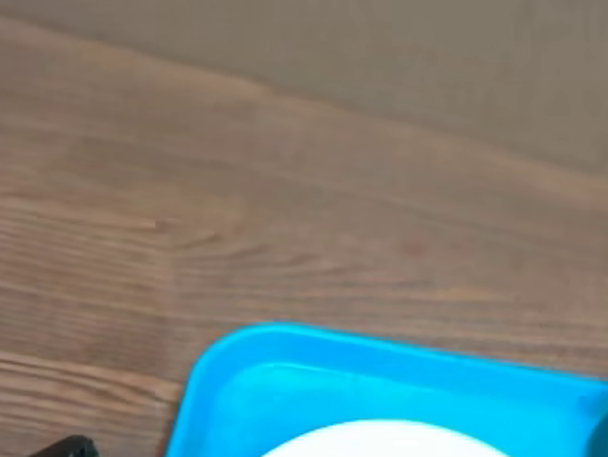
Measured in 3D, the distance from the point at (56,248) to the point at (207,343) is 0.108 metres.
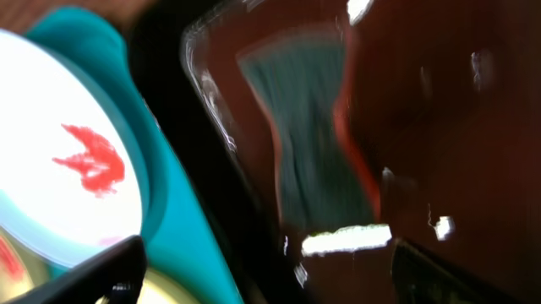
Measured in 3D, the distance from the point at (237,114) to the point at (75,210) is 0.171 metres.
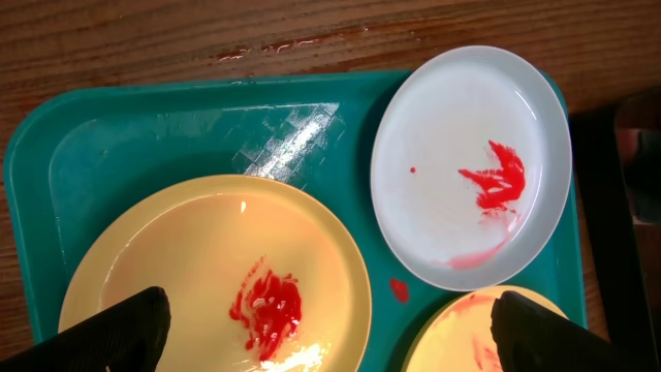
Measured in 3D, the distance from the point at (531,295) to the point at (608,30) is 0.278 metres.
